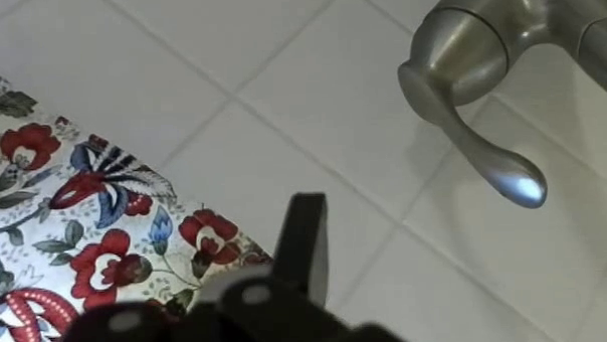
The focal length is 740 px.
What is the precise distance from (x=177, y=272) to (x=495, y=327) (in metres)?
0.18

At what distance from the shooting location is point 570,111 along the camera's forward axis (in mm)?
443

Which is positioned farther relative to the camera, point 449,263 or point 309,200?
point 449,263

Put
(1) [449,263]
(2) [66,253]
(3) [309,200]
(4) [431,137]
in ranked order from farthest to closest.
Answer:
(4) [431,137] > (1) [449,263] > (2) [66,253] > (3) [309,200]

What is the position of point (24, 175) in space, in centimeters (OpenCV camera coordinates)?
(-10.8, 0.1, 30.4)

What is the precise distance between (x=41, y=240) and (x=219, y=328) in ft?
0.59

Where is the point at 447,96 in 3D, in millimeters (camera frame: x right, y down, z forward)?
(68, -35, 341)

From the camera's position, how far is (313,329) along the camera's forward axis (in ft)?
0.35

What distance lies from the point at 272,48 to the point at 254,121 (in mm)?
48

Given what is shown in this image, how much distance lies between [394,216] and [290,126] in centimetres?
7.3

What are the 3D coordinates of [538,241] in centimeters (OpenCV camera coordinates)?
(13.0, 4.0, 40.0)

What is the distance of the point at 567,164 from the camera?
1.393 feet

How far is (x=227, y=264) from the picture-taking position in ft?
0.92

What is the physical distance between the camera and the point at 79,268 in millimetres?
272

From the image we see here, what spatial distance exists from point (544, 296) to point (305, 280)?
0.30m

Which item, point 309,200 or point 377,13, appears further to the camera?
point 377,13

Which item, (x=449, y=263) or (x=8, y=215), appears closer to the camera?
(x=8, y=215)

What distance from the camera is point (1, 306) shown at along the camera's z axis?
0.27m

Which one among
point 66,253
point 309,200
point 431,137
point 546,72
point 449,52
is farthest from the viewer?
point 546,72

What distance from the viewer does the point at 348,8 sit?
437 mm

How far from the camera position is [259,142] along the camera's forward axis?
0.39 meters

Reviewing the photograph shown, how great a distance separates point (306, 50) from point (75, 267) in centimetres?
19.5

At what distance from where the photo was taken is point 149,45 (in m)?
0.40
